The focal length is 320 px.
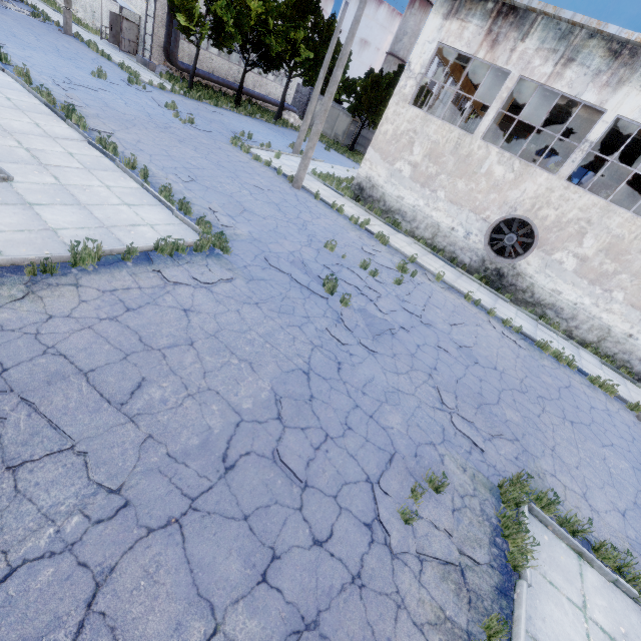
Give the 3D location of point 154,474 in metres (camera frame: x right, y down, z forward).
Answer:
(-1.97, 1.83, 3.81)

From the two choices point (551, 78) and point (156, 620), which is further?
point (551, 78)

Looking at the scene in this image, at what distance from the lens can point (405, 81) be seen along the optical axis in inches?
632

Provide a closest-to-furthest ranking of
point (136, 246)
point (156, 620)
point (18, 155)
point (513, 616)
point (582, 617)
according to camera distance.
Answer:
point (156, 620)
point (513, 616)
point (582, 617)
point (136, 246)
point (18, 155)

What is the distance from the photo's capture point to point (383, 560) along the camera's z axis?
4105 millimetres

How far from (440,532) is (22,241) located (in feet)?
28.1

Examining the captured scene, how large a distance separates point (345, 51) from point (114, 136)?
31.4ft

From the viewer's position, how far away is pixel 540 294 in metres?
15.4

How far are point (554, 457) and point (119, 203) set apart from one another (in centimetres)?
1218

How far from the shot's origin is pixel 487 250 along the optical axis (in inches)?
611

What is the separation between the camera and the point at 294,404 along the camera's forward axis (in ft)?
17.7

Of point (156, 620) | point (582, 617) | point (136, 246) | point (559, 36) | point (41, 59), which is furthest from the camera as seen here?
point (41, 59)

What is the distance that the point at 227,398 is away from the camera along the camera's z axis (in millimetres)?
5031

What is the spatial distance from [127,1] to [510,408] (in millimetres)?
39738

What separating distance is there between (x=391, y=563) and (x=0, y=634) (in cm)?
383

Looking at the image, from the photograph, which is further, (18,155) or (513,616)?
(18,155)

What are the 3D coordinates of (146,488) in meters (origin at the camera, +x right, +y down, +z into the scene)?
(-1.99, 1.92, 3.67)

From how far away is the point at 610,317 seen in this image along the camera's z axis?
46.7 ft

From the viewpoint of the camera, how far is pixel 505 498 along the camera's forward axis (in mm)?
5602

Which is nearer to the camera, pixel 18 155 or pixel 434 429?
pixel 434 429

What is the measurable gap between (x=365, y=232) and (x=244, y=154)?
806 centimetres

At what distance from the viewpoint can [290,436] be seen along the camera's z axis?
195 inches

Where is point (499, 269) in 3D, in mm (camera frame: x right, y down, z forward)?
(8969, -2537, 16078)
